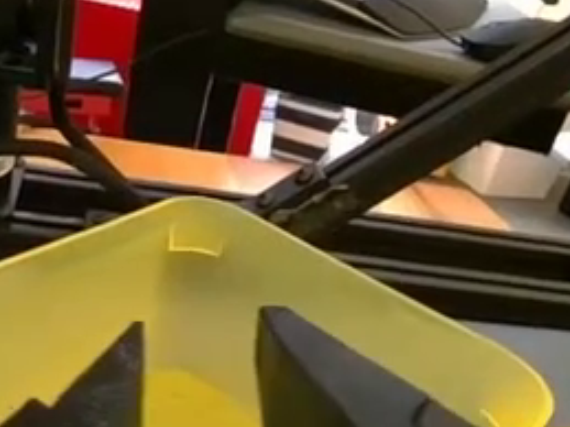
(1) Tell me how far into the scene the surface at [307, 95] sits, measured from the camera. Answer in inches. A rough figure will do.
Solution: 26 in
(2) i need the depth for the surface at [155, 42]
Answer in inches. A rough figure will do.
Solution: 25 in
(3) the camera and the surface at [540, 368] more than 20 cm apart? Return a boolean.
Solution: true
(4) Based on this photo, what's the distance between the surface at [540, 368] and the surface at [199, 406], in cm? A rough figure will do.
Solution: 16 cm
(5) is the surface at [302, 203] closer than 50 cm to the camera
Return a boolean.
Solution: true
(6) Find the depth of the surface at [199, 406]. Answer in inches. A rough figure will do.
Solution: 10 in
